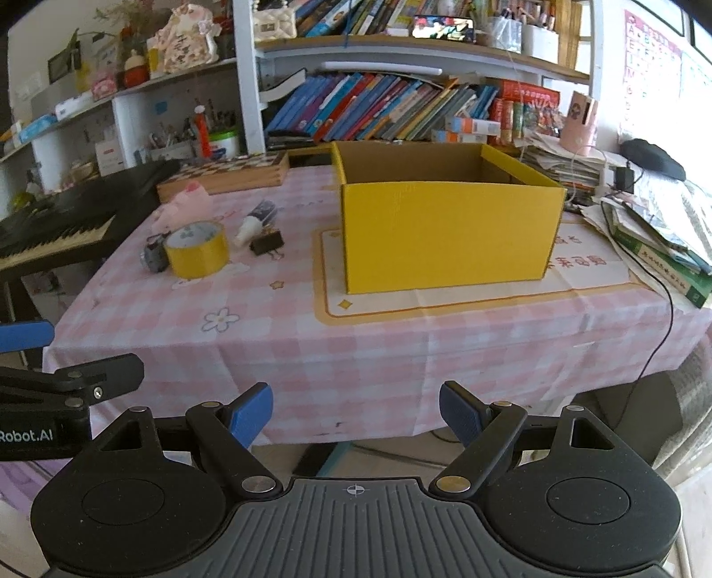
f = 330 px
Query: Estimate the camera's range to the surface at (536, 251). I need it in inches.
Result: 13.0 in
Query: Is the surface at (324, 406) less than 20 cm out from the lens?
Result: nope
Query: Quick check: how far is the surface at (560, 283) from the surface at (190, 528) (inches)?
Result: 16.6 in
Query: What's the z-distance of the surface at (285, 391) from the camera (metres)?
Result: 0.337 m
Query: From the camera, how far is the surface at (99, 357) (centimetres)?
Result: 28.9 cm
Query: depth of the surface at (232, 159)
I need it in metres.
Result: 0.680 m
